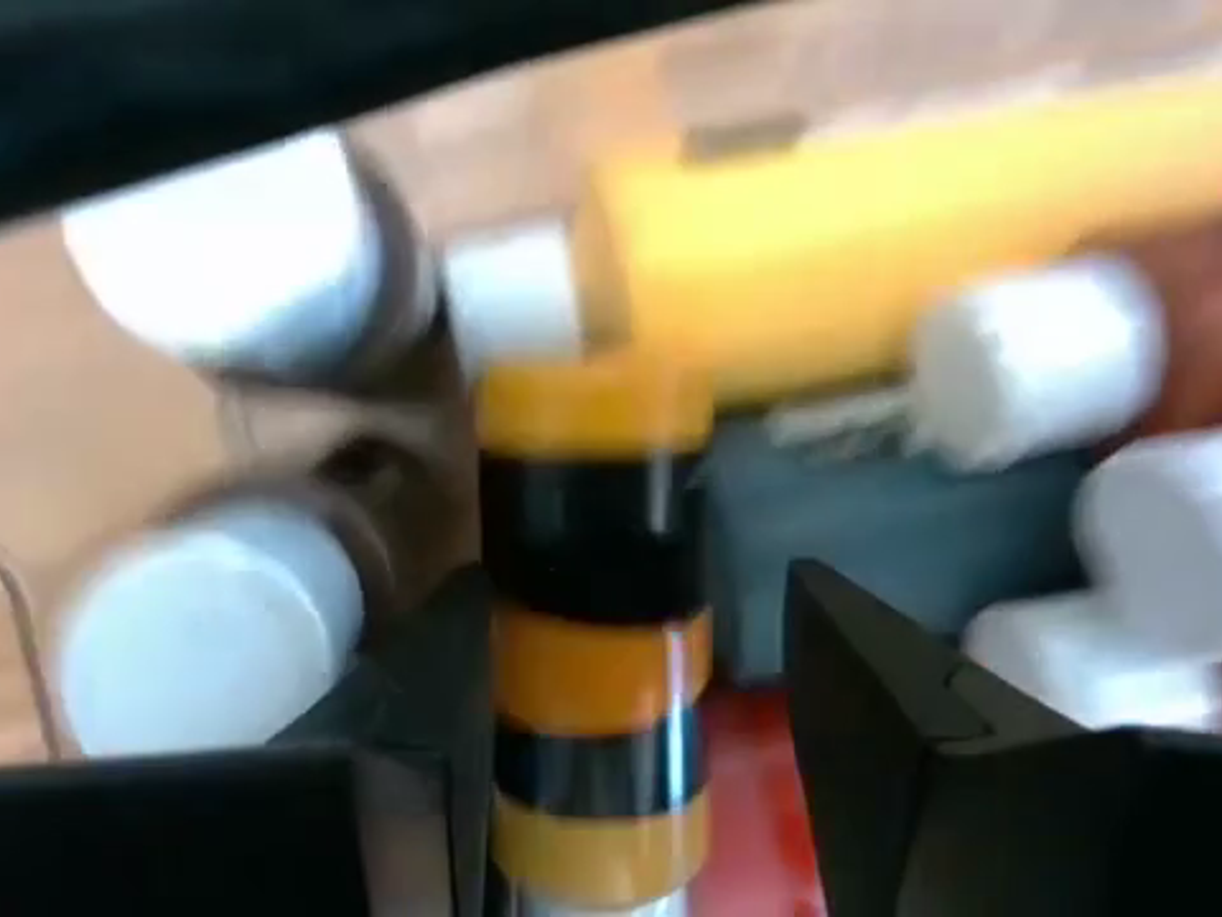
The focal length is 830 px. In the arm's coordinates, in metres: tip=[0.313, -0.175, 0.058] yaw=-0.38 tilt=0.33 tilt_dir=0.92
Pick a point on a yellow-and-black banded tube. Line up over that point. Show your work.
Yellow-and-black banded tube: pixel (589, 599)
Where the gripper would land: (631, 610)
Gap right in the picture ≈ -0.007 m
Gap up in the picture ≈ 0.004 m
Picture right, in the arm's axes = (cos(yaw), sin(yaw)) = (cos(-0.38), sin(-0.38)) = (0.929, -0.371)
Picture up, in the arm's axes = (-sin(yaw), cos(yaw)) = (0.371, 0.929)
Move = gap right * picture right + gap up * picture up = -0.007 * (0.929, -0.371) + 0.004 * (0.371, 0.929) = (-0.005, 0.006) m
Target = tip + move = (0.313, -0.175) + (-0.005, 0.006) = (0.308, -0.169) m
Distance to move = sqrt((-0.005)^2 + 0.006^2) = 0.008 m
Lined up already (within 0.02 m)? 0.008 < 0.02, so yes
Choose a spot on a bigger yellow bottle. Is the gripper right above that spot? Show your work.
Bigger yellow bottle: pixel (958, 177)
Where the gripper would land: (631, 610)
Gap right in the picture ≈ 0.048 m
Gap up in the picture ≈ 0.060 m
Picture right, in the arm's axes = (cos(yaw), sin(yaw)) = (cos(-0.38), sin(-0.38)) = (0.929, -0.371)
Picture up, in the arm's axes = (-sin(yaw), cos(yaw)) = (0.371, 0.929)
Move = gap right * picture right + gap up * picture up = 0.048 * (0.929, -0.371) + 0.060 * (0.371, 0.929) = (0.067, 0.038) m
Target = tip + move = (0.313, -0.175) + (0.067, 0.038) = (0.380, -0.137) m
Distance to move = sqrt(0.067^2 + 0.038^2) = 0.077 m
Lined up (within 0.02 m)? 0.077 >= 0.02, so no
